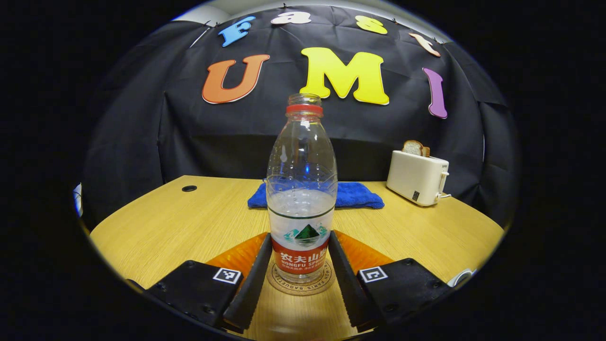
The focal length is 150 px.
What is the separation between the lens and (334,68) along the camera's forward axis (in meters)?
0.417

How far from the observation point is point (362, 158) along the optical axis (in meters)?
0.505

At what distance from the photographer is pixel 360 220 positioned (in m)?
0.288

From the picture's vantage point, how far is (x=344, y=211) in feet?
1.070

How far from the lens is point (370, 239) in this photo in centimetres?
21.9

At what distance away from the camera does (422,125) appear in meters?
0.473

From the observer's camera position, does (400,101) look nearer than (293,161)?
No

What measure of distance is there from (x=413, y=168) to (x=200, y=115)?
2.543 feet

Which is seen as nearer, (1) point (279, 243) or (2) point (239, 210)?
(1) point (279, 243)

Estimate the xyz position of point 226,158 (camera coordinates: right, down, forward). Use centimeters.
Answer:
(-28.4, -6.0, 50.6)

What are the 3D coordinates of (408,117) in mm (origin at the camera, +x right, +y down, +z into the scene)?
(427, -254, 461)

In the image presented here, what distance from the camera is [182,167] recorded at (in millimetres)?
516

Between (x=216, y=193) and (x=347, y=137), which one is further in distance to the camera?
(x=347, y=137)

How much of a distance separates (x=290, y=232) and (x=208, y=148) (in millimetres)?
549

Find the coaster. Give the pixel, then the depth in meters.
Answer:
(301,283), 0.124 meters

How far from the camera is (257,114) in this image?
468 mm

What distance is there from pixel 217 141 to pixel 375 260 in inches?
22.96

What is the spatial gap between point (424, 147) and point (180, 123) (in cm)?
93.7
